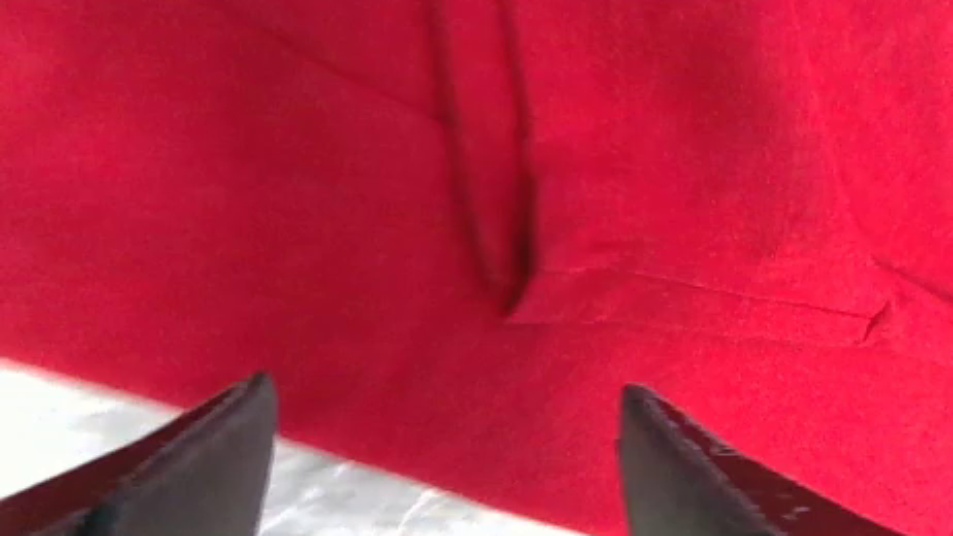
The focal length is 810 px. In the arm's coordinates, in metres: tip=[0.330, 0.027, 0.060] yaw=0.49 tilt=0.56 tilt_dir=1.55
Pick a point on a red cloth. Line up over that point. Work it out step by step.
Red cloth: at (458, 118)
Spot straight below the gripper: (393, 305)
Gap right in the picture ≈ 0.015 m
Gap up in the picture ≈ 0.044 m
Picture right, in the arm's axes = (cos(yaw), sin(yaw)) = (cos(0.49), sin(0.49)) = (0.882, 0.471)
Picture up, in the arm's axes = (-sin(yaw), cos(yaw)) = (-0.471, 0.882)
Move = gap right × picture right + gap up × picture up = 0.015 × (0.882, 0.471) + 0.044 × (-0.471, 0.882) = (-0.007, 0.046) m
New position = tip + move = (0.330, 0.027) + (-0.007, 0.046) = (0.323, 0.073) m
Distance to move = √((-0.007)² + 0.046²) = 0.047 m
Lined up already (within 0.02 m)? 0.047 ≥ 0.02, so no
